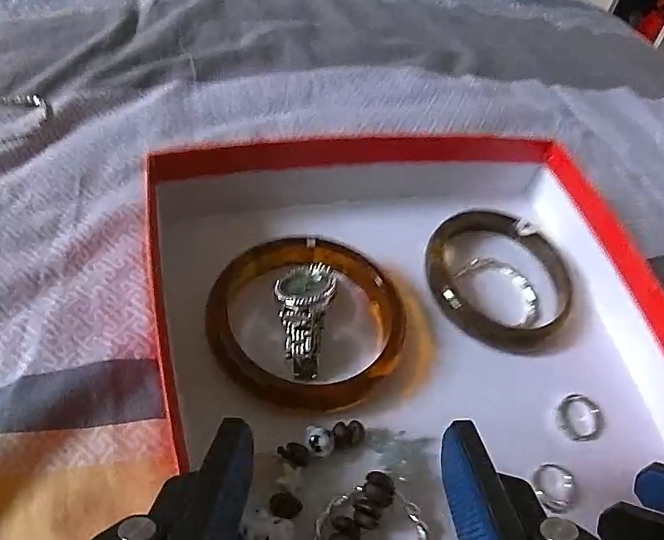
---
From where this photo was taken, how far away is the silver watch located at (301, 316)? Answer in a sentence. I'd estimate 19 centimeters.
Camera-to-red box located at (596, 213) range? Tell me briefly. Around 23 centimeters.
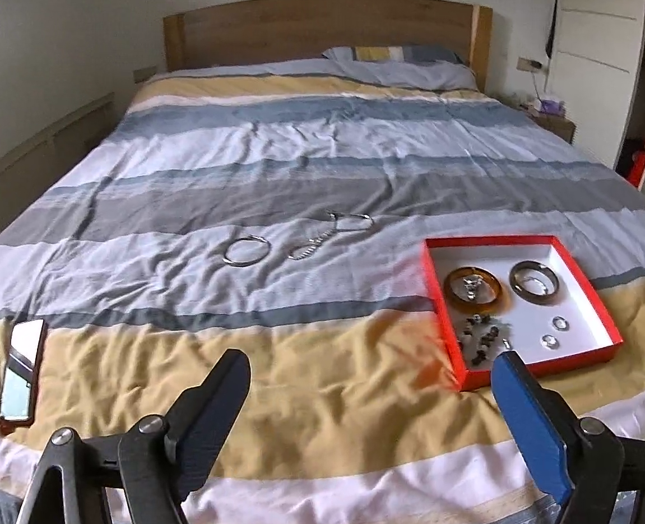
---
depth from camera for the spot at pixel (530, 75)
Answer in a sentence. It's 166 centimeters away.
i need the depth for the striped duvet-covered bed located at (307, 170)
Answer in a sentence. The camera is 69 centimeters from the striped duvet-covered bed located at (307, 170).
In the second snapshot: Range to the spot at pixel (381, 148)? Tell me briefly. Somewhere near 79 centimeters.
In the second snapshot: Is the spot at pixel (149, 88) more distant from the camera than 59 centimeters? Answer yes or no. yes
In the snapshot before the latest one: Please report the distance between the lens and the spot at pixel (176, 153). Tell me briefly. Looks like 20 centimeters.
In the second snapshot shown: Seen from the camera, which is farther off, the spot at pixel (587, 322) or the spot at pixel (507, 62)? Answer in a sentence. The spot at pixel (507, 62) lies farther out.
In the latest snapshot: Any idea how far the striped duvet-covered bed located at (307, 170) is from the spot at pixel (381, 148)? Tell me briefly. Estimated: 21 centimeters.
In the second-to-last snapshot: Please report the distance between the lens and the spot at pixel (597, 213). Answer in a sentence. It's about 23 centimeters away.
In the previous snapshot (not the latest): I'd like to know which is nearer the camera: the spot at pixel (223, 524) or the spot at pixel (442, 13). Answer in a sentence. That's the spot at pixel (223, 524).
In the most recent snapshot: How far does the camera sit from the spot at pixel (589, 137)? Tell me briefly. Depth: 138 centimeters.
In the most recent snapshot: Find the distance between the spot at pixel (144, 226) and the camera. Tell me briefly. Maybe 55 centimeters.
